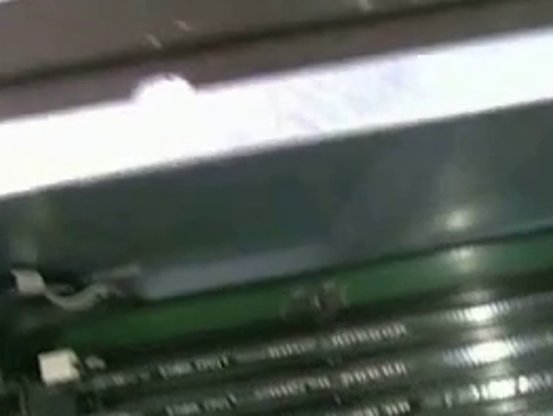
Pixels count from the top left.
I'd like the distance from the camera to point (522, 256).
Estimated at 23.5 centimetres.
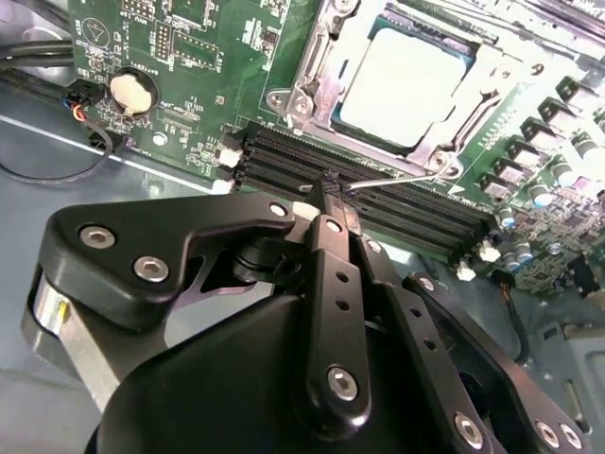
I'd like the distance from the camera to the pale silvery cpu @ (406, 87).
Estimated at 15.4 centimetres.
